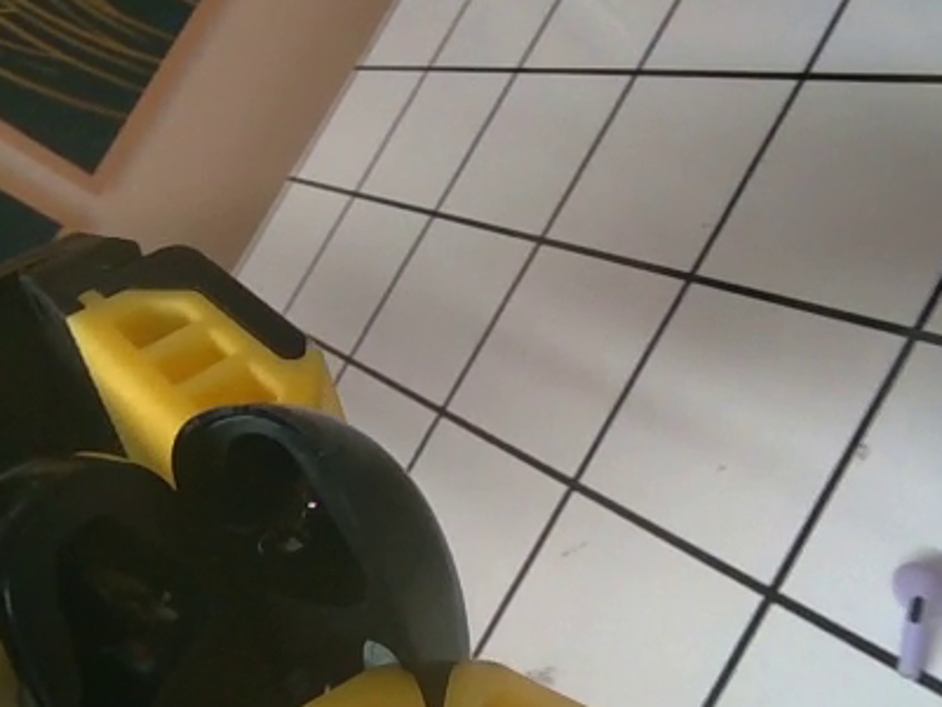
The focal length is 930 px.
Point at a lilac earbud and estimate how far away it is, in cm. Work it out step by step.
Position in the image: (926, 586)
Edge pixels: (926, 557), (926, 663)
Span in the image = 663 - 557 = 106 px
Actual span ≈ 3.0 cm
Distance from the camera = focal length × actual span / span in the image = 930 × 3.0 / 106 = 26.3 cm
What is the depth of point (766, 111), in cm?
40.0
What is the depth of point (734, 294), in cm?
37.1
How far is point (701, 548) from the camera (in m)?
0.33
